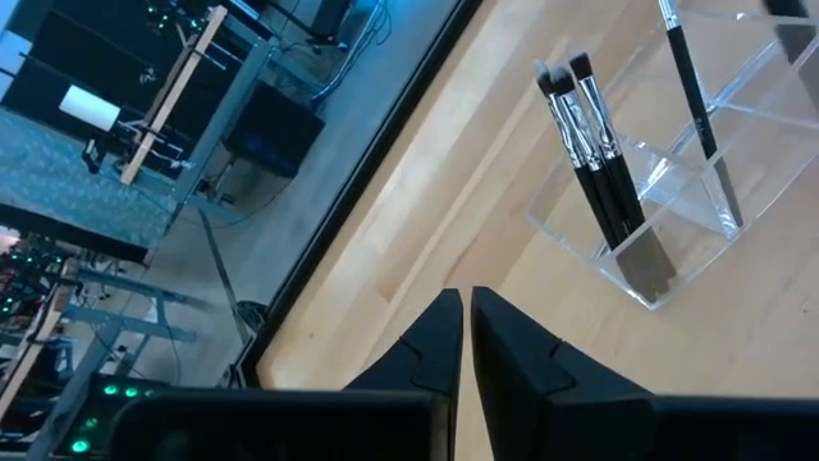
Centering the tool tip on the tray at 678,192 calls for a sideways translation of 14.5 cm to the right.
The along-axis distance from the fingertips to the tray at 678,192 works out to 13.9 cm.
